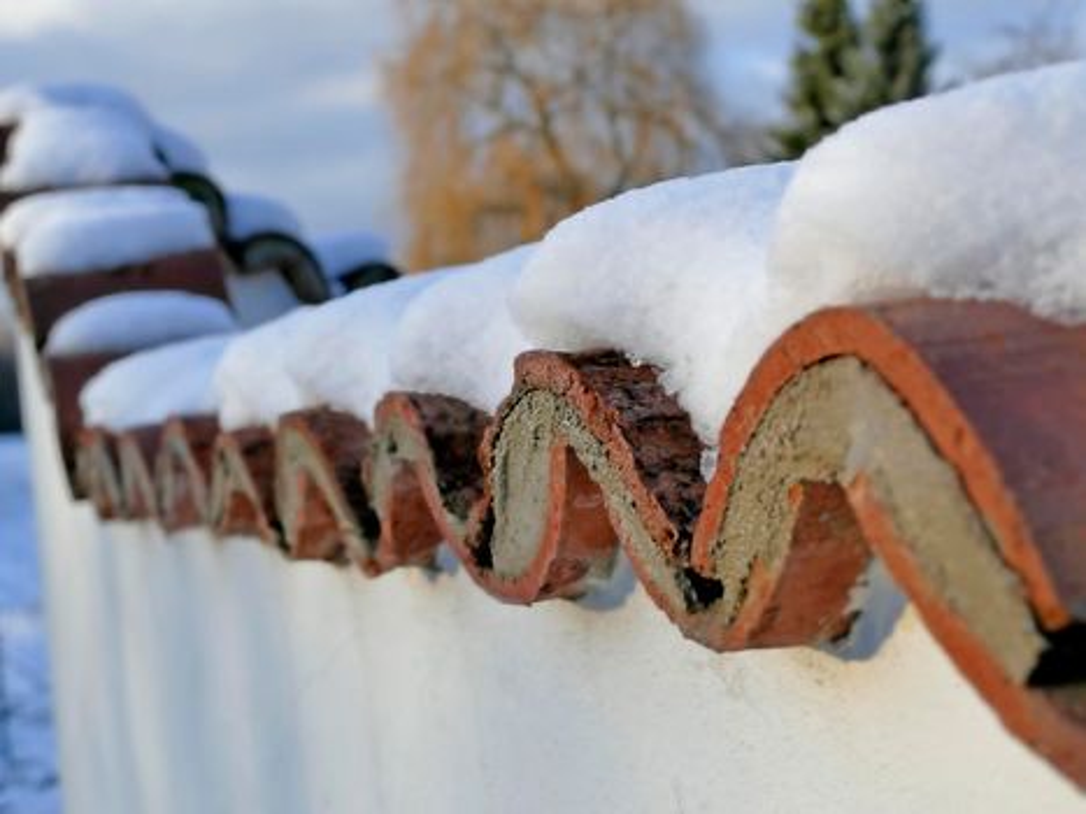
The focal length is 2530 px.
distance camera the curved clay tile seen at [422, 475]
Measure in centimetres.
222
